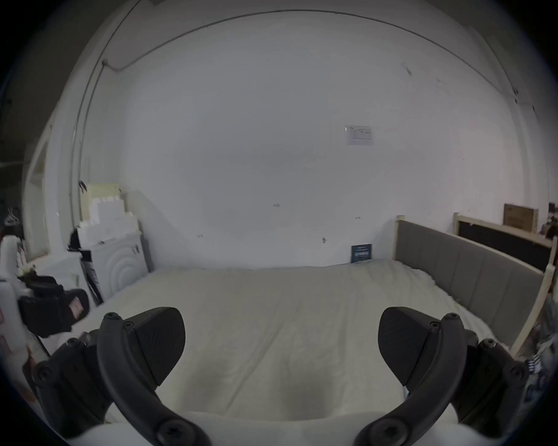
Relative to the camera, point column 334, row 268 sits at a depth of 1.165 meters.
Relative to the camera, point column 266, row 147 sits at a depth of 1.207 meters.
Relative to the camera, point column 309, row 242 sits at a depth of 1.289 meters.
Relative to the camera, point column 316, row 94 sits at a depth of 1.105 meters.
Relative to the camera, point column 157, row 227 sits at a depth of 1.354 meters.
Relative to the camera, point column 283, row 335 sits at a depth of 0.578 meters.
